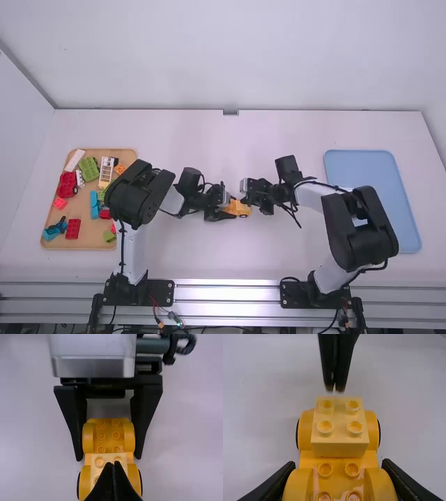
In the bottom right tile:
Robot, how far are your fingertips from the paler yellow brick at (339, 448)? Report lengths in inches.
0.9 in
